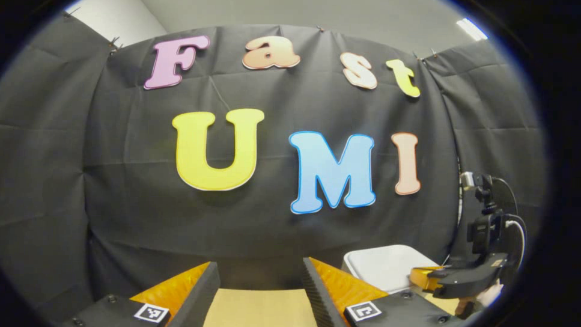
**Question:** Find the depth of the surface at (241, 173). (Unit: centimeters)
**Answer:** about 64.8 centimeters

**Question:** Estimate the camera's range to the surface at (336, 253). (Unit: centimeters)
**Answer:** about 67.7 centimeters

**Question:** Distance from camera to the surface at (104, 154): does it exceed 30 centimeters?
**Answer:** yes

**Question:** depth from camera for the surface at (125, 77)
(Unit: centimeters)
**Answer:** about 61.8 centimeters

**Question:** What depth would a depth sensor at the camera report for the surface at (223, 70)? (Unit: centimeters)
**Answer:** about 69.3 centimeters

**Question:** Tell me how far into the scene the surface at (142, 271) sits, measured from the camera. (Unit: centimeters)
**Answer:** about 53.6 centimeters

